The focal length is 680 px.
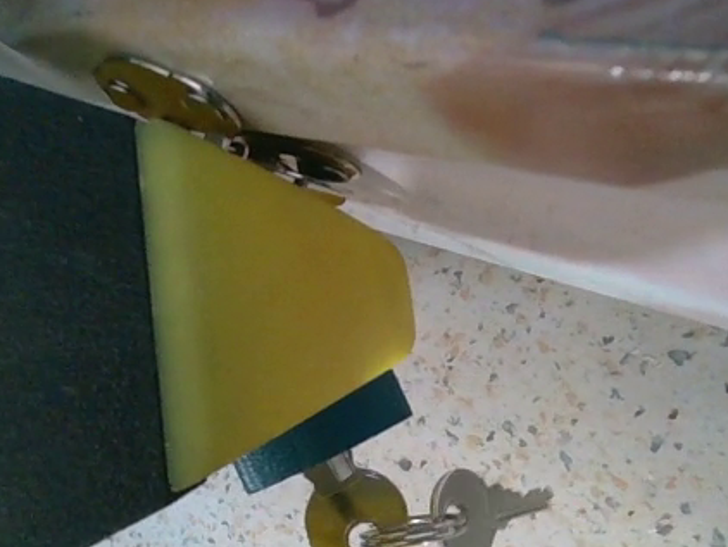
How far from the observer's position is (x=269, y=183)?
2.95 inches

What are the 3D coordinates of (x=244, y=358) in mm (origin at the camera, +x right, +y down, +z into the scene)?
(-12, 8, 67)

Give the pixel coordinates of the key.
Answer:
[347,516]

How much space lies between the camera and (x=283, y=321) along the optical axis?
7.3cm

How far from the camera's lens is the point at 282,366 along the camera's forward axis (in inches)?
2.81

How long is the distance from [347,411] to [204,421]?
31 mm

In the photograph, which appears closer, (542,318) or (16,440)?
(16,440)

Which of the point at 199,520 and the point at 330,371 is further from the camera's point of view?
the point at 199,520

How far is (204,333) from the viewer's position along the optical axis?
6.4 cm

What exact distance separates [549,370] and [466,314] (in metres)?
0.025

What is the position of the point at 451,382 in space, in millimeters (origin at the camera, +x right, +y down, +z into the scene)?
(21, 27, 165)

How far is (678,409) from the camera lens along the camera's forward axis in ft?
0.438

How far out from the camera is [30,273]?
2.39 inches

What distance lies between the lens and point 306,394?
0.243ft

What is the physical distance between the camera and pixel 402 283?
0.306ft

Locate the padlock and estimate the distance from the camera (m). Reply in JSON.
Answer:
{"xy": [326, 433], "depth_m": 0.089}

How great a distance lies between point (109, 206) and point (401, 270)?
41 millimetres

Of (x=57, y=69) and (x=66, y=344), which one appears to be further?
(x=57, y=69)

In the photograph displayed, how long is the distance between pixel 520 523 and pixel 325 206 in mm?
101
